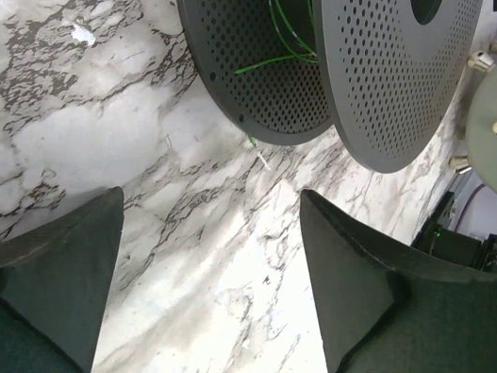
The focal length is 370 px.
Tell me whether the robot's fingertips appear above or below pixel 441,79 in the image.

below

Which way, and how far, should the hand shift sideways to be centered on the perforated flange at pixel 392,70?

right: 3.0 in

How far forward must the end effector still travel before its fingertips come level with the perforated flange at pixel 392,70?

1.8 in

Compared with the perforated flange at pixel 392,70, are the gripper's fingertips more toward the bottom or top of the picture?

bottom

